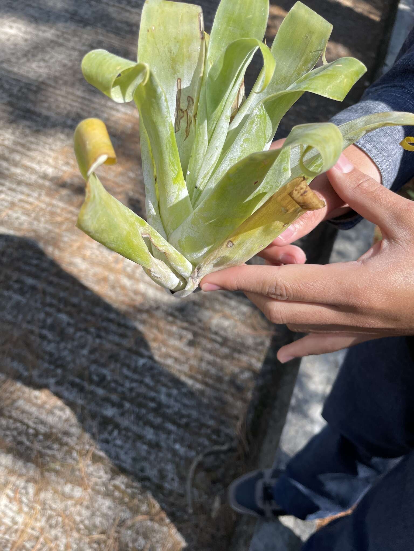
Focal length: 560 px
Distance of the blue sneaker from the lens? 34.1 inches
